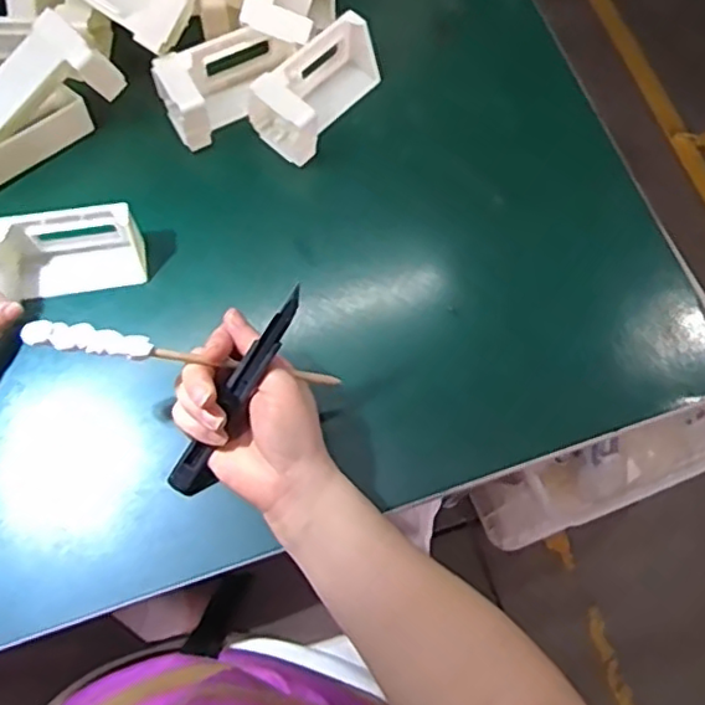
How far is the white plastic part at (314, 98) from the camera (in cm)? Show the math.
Opposite edges: (258, 136), (368, 27)
Physical span across the view ≈ 12.0 cm
Span in pixels = √((368 - 258)² + (136 - 27)²) = 155 px
Focal length ≈ 720 px
Depth = focal length · physical span / span in pixels = 720 · 12.0 / 155 = 55.7 cm
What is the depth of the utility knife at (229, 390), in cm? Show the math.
Opposite edges: (295, 286), (188, 496)
Physical span across the view ≈ 14.2 cm
Span in pixels = √((295 - 188)² + (496 - 286)²) = 236 px
Depth = focal length · physical span / span in pixels = 720 · 14.2 / 236 = 43.3 cm
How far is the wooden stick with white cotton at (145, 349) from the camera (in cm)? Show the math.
Opposite edges: (19, 335), (336, 377)
Physical span across the view ≈ 18.7 cm
Span in pixels = √((336 - 19)² + (377 - 335)²) = 320 px
Depth = focal length · physical span / span in pixels = 720 · 18.7 / 320 = 42.1 cm
